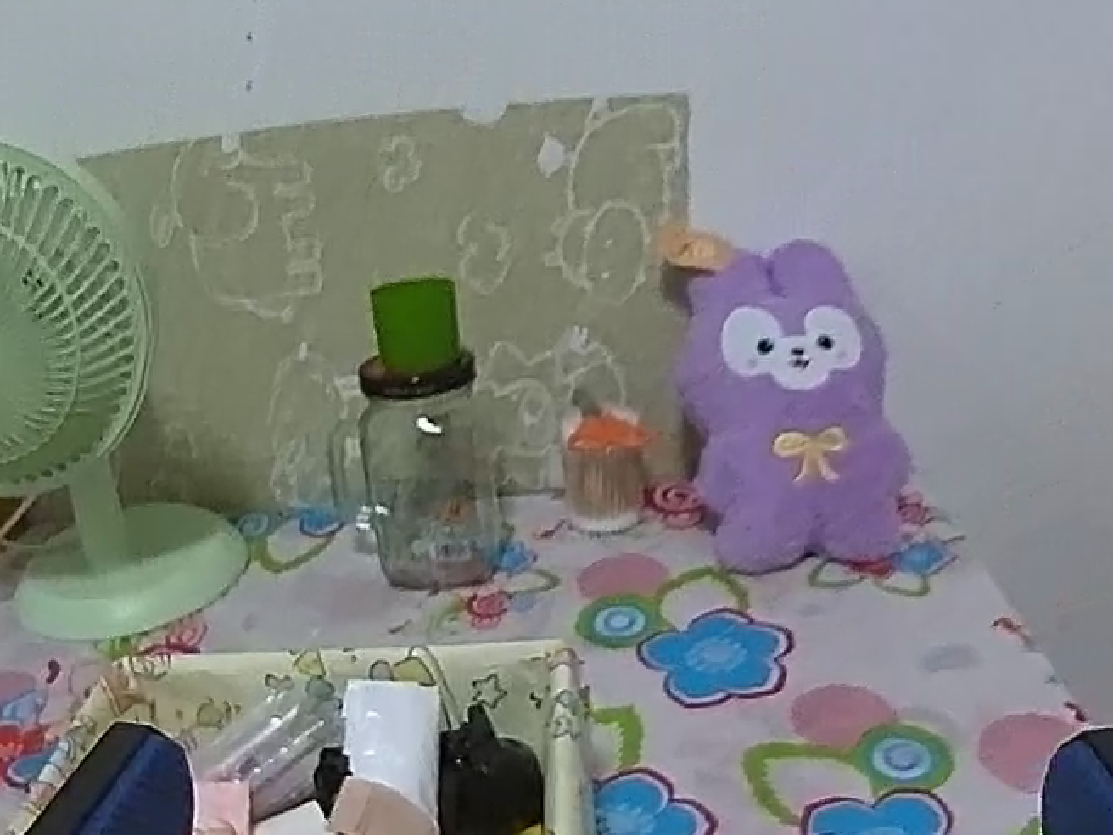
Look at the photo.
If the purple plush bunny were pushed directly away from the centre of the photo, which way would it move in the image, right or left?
Right

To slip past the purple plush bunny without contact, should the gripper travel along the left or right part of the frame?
Left

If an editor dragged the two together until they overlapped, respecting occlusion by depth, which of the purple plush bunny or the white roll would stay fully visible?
The white roll

